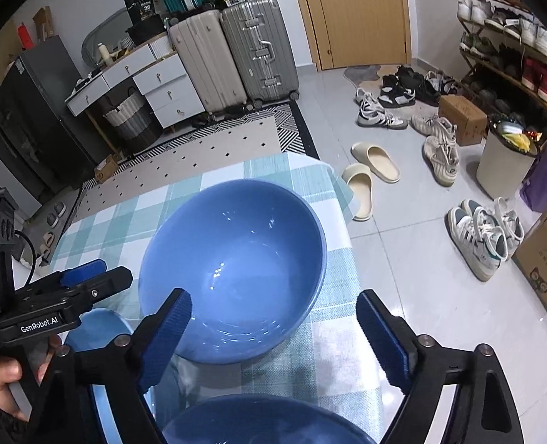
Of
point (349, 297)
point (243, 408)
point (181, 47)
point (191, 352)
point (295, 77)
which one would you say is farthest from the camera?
point (295, 77)

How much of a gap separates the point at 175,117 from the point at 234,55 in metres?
0.674

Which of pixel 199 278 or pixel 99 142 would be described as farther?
pixel 99 142

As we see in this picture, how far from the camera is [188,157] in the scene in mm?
1454

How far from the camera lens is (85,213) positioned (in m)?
1.505

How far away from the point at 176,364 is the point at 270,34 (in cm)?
168.7

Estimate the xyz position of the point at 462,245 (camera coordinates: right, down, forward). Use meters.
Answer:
(0.694, 0.079, 0.653)

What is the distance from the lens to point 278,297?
0.808 feet

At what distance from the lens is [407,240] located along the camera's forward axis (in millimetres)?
772

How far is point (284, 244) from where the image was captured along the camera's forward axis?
260 mm

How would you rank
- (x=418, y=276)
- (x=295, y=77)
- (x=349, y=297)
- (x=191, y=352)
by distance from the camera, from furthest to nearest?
1. (x=295, y=77)
2. (x=418, y=276)
3. (x=349, y=297)
4. (x=191, y=352)

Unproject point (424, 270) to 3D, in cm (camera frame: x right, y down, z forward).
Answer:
(52.9, 16.4, 69.0)

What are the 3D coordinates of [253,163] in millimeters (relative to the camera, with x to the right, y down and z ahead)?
(-37, -108, 424)

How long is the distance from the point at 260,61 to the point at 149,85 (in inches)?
32.47

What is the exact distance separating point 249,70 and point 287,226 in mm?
1558

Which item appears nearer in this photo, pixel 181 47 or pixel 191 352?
pixel 191 352

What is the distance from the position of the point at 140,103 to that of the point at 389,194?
191.9 centimetres

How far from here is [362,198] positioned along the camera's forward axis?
89.9cm

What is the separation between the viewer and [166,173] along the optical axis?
1420 millimetres

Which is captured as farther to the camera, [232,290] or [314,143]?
[314,143]

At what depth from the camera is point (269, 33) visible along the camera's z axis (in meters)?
1.165

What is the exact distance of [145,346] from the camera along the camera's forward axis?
65 millimetres
